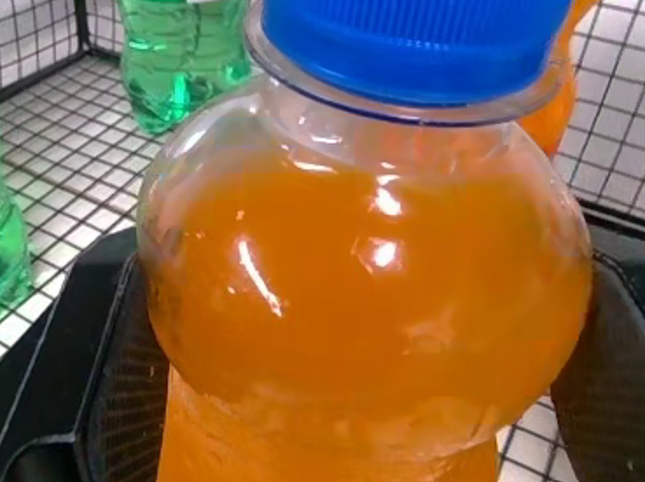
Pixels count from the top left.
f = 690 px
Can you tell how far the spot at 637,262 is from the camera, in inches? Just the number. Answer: 3.2
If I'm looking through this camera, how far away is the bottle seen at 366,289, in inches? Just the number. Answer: 2.7
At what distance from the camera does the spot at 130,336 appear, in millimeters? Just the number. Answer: 71
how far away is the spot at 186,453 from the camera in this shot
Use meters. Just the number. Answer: 0.095
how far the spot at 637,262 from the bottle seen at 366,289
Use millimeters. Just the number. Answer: 33
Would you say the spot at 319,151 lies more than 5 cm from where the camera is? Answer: Yes.
